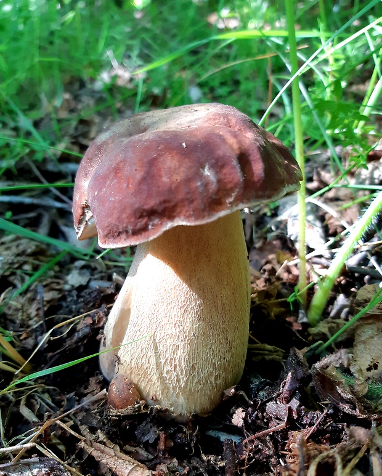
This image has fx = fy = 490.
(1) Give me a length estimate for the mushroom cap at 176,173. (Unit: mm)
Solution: 84 mm
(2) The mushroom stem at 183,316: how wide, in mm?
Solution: 61 mm
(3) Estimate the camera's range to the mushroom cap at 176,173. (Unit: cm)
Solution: 18.5 cm
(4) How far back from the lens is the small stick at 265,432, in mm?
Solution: 214 mm
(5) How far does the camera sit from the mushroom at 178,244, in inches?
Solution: 8.6 in
